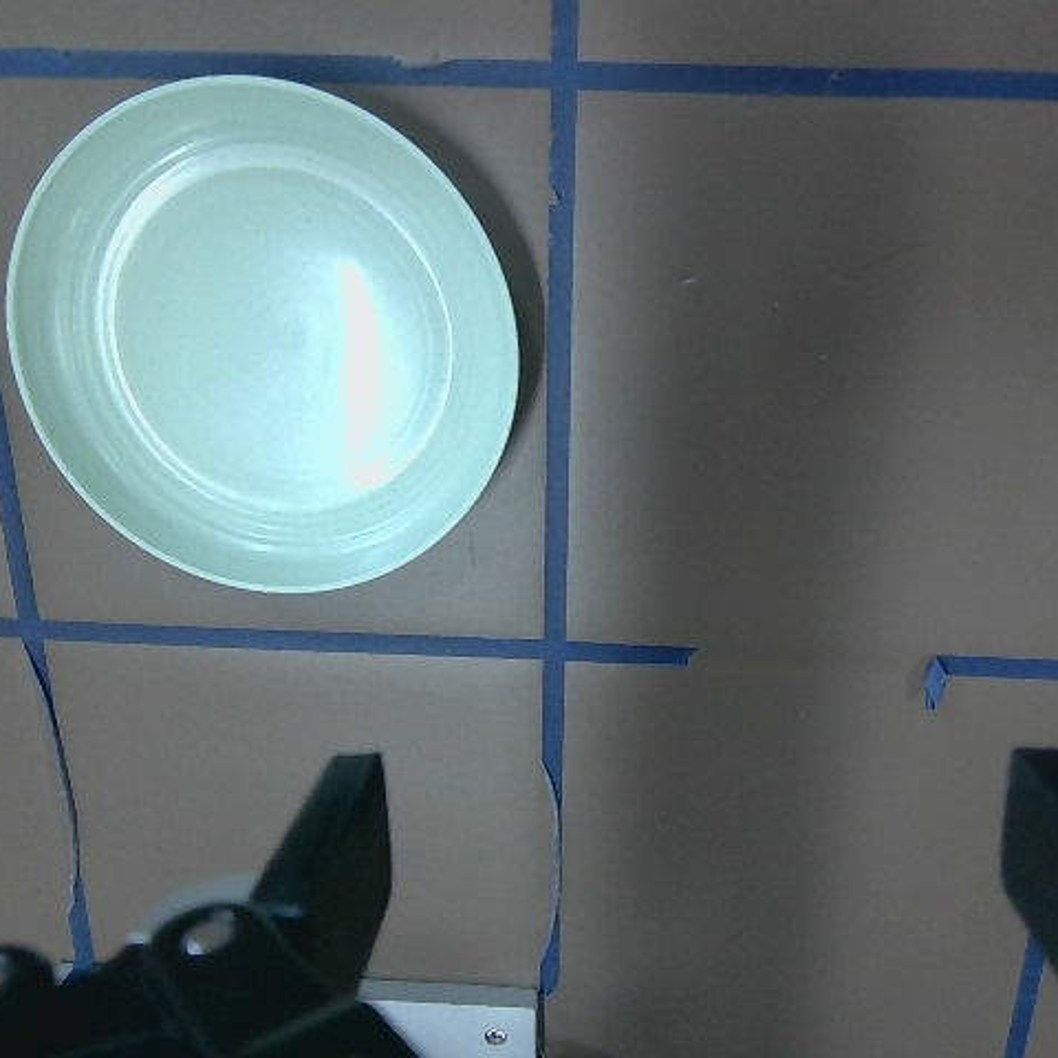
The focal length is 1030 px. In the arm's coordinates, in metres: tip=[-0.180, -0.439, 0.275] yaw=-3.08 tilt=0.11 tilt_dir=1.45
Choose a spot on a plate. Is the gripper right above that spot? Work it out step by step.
Plate: at (265, 340)
Where the gripper would land: (673, 414)
Error right in the picture ~ -0.162 m
Error up in the picture ~ 0.034 m
Picture right, in the arm's axes = (cos(yaw), sin(yaw)) = (cos(-3.08), sin(-3.08)) = (-0.998, -0.062)
Picture up, in the arm's axes = (-sin(yaw), cos(yaw)) = (0.062, -0.998)
Move = error right * picture right + error up * picture up = -0.162 * (-0.998, -0.062) + 0.034 * (0.062, -0.998) = (0.164, -0.024) m
New position = tip + move = (-0.180, -0.439) + (0.164, -0.024) = (-0.016, -0.463) m
Length of the move = sqrt(0.164**2 + (-0.024)**2) = 0.166 m
Lined up (within 0.02 m)? 0.166 >= 0.02, so no
